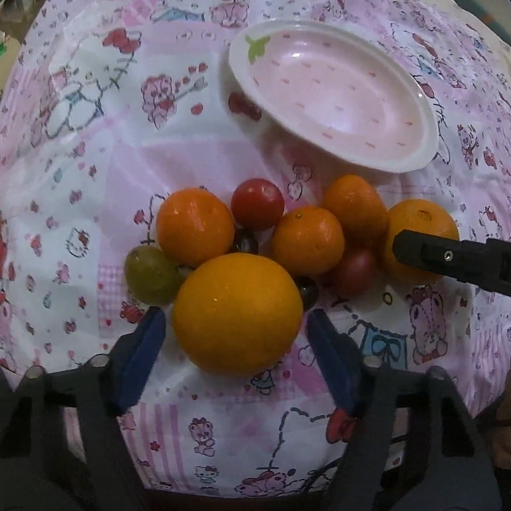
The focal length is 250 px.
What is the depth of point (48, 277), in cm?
12.2
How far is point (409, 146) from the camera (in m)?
0.158
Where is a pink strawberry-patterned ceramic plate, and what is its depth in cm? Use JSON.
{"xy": [334, 100], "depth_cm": 17.7}
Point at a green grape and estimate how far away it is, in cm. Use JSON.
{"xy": [152, 276], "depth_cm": 11.8}
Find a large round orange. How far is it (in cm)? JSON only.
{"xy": [238, 314], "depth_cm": 9.3}
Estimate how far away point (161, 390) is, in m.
0.122
